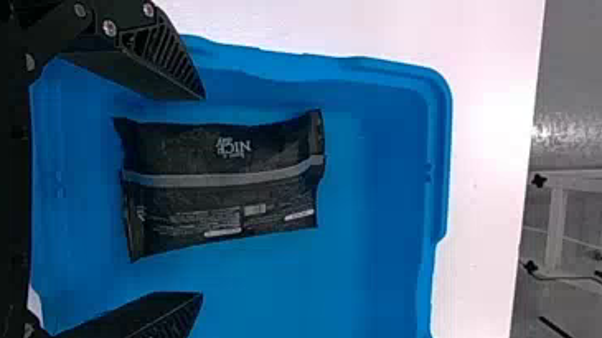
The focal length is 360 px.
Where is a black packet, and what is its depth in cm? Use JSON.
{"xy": [221, 180], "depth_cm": 23.2}
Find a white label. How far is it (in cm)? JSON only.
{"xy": [305, 213], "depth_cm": 27.0}
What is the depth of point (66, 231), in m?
0.213
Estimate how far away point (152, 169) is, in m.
0.217
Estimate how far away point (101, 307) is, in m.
0.234
